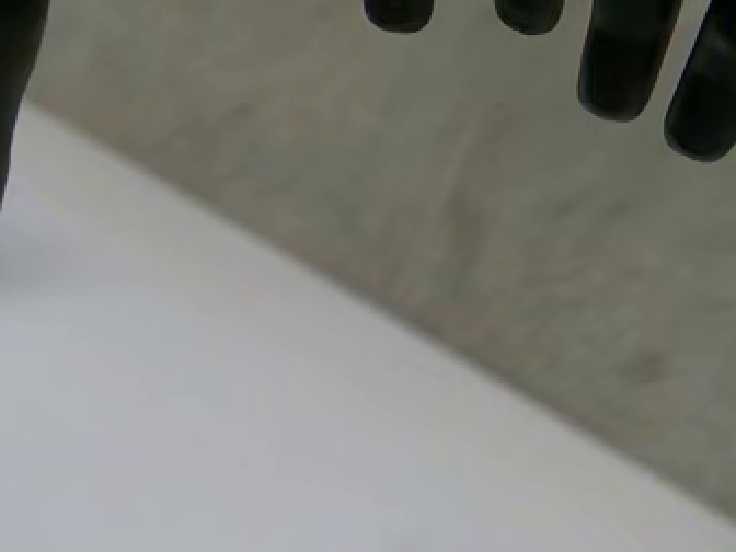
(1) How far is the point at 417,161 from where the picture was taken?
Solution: The point at 417,161 lies at roughly 28.8 inches from the camera.
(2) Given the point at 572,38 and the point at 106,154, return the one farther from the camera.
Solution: Of the point at 572,38 and the point at 106,154, the one sitting further away is the point at 106,154.
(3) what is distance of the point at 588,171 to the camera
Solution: Relative to the camera, the point at 588,171 sits at a depth of 26.2 inches.
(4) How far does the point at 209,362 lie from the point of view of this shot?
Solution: Looking through the camera, the point at 209,362 is about 21.8 inches away.
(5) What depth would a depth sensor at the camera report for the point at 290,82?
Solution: From where the picture was taken, the point at 290,82 is about 30.7 inches away.
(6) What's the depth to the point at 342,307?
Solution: Along the camera's viewing axis, the point at 342,307 is 29.0 inches out.
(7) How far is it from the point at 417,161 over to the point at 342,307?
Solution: A straight line from the point at 417,161 to the point at 342,307 would be 5.4 inches long.
